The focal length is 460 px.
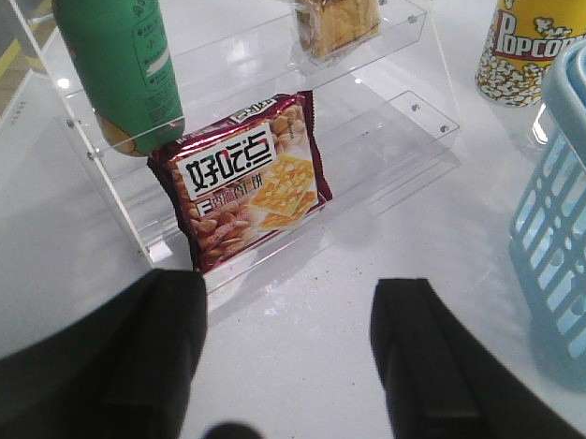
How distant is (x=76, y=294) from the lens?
0.40 meters

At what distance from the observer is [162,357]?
0.08 meters

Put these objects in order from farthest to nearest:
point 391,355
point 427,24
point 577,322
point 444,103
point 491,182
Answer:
1. point 427,24
2. point 444,103
3. point 491,182
4. point 577,322
5. point 391,355

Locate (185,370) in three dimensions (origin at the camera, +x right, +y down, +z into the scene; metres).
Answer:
(-0.022, 0.030, 0.095)

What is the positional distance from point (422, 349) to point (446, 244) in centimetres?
36.9

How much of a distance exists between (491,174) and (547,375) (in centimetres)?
21.0

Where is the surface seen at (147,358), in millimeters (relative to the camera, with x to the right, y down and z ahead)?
(-26, 25, 84)

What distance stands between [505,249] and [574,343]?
11.1 cm

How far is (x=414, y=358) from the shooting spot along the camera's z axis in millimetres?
85

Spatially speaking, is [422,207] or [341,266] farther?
[422,207]

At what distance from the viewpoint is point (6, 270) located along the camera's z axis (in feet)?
1.36

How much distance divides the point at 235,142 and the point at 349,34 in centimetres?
17.1

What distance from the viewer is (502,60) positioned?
515 mm

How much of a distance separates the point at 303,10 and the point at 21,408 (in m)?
0.40

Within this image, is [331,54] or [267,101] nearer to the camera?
[267,101]

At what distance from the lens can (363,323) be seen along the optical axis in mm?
388

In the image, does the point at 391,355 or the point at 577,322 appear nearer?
the point at 391,355

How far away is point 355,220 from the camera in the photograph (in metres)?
0.45

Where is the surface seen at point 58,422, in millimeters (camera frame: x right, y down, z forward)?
(-33, 28, 66)

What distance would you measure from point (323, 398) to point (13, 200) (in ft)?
1.17

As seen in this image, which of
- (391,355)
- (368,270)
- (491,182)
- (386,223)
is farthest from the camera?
(491,182)

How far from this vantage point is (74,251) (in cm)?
42.9

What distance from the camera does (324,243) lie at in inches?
17.09
